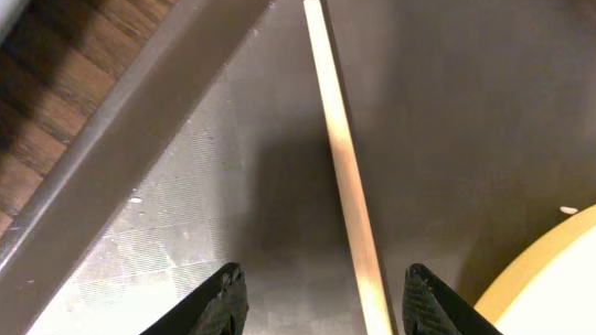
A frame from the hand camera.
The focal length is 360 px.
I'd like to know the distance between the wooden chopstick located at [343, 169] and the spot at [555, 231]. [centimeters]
7.2 centimeters
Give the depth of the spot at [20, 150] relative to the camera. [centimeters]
9.6 centimeters
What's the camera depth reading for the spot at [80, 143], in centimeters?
9.6 centimeters
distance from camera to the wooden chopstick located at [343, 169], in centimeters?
10.5 centimeters
